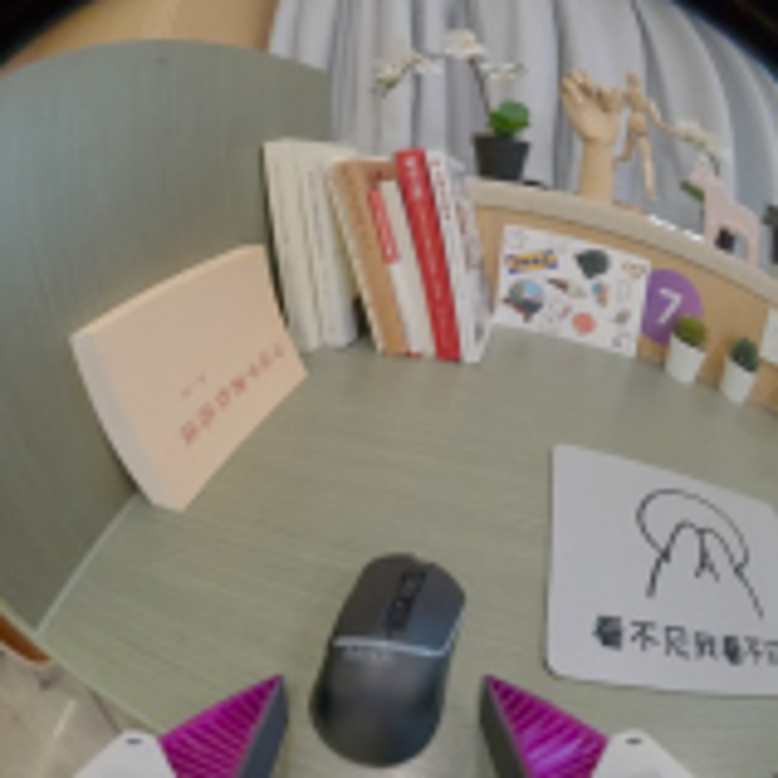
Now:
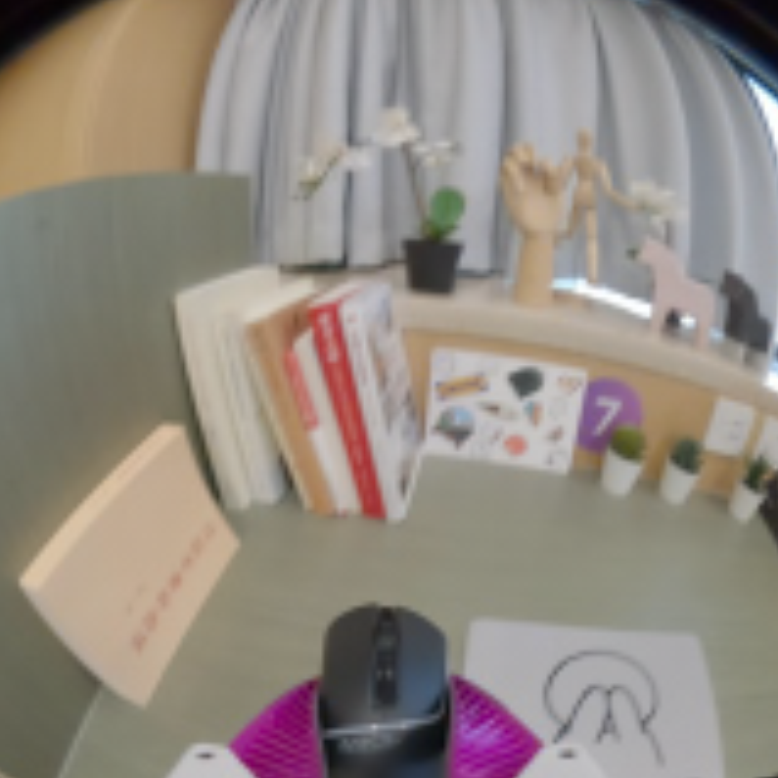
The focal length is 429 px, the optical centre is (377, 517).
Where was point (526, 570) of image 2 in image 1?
[604, 416]
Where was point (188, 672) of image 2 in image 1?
[241, 477]
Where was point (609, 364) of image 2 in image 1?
[669, 257]
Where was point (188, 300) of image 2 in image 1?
[276, 148]
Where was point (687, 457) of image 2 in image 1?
[745, 356]
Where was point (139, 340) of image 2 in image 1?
[229, 167]
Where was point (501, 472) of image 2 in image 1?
[570, 346]
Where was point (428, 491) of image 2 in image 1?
[498, 353]
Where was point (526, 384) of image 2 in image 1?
[593, 265]
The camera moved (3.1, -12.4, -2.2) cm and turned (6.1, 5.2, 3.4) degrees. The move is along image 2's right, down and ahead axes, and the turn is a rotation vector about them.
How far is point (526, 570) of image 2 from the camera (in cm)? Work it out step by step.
Match in image 1: (604, 416)
Lens distortion: too large to triangulate
Depth ~ 42.2 cm
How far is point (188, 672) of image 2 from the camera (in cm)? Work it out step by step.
Match in image 1: (241, 477)
Lens distortion: too large to triangulate
Depth ~ 32.6 cm
